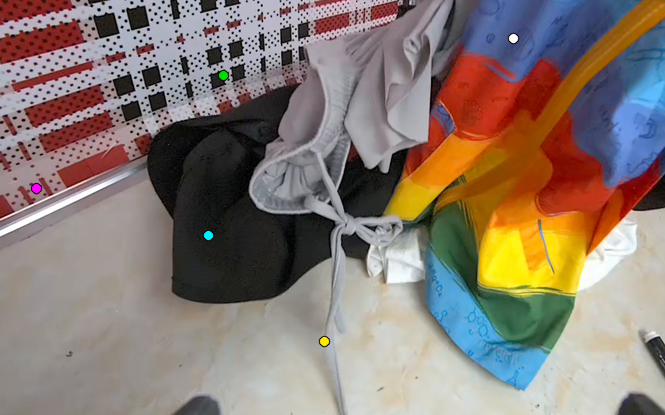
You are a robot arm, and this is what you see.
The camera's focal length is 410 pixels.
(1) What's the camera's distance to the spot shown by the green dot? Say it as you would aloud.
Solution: Twenty-three inches.
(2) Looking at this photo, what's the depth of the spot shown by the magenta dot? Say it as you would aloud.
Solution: Twenty inches.
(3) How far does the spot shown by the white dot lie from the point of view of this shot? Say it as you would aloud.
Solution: Nine inches.
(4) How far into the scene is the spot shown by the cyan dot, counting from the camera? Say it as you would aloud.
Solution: Sixteen inches.
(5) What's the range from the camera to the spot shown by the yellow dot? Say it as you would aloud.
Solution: Fifteen inches.
